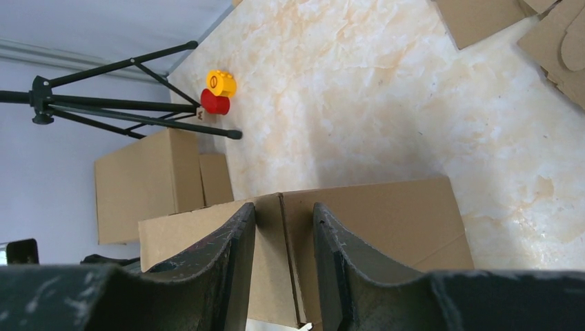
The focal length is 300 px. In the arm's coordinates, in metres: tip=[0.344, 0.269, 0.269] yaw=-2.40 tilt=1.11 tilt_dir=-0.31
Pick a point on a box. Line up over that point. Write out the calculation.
Box: pixel (386, 214)
Going straight down, the gripper lands at: (284, 208)
Error right in the image: about 0.012 m
Error up in the image: about -0.010 m
Image right, in the arm's axes = (cos(yaw), sin(yaw)) = (cos(-2.40), sin(-2.40)) = (-0.737, -0.675)
Image up, in the arm's axes = (-sin(yaw), cos(yaw)) = (0.675, -0.737)
Move = error right * image right + error up * image up = 0.012 * (-0.737, -0.675) + (-0.010) * (0.675, -0.737) = (-0.016, -0.001) m
Target = tip + move = (0.344, 0.269) + (-0.016, -0.001) = (0.328, 0.268) m
Length of the move = sqrt((-0.016)^2 + (-0.001)^2) = 0.016 m
Lined up before moving (within 0.02 m)? 0.016 < 0.02, so yes
